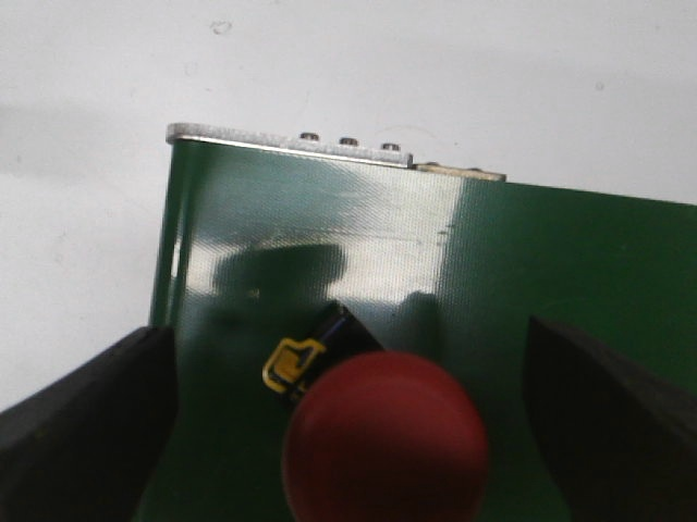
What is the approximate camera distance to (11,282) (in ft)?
0.754

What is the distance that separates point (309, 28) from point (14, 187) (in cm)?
14.9

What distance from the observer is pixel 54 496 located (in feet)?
0.228

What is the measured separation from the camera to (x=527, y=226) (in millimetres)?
181

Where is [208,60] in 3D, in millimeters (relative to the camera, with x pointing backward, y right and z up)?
(-246, -64, 81)

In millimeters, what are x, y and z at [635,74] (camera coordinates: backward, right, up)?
(-265, 141, 80)

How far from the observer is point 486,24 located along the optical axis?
260 mm

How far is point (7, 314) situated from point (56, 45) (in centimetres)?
12.0

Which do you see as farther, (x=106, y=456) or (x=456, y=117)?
(x=456, y=117)

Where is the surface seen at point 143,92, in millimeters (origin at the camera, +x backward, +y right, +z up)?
(-241, -93, 65)

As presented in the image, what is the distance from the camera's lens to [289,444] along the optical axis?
0.110 metres

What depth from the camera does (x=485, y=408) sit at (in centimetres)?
17.6

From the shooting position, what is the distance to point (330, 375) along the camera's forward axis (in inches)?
4.53

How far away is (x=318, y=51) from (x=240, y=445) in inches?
6.87

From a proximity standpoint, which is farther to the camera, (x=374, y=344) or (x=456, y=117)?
(x=456, y=117)

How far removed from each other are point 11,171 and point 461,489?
225 mm

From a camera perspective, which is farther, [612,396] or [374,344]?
[374,344]

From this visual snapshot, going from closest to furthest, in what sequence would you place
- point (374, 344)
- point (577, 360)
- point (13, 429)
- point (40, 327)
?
point (13, 429)
point (577, 360)
point (374, 344)
point (40, 327)

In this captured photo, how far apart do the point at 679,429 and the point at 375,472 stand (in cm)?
5.5

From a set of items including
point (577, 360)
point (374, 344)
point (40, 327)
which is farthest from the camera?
point (40, 327)

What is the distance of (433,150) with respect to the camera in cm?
25.3

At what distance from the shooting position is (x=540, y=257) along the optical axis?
0.181 m

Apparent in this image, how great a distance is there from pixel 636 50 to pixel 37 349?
31.0cm
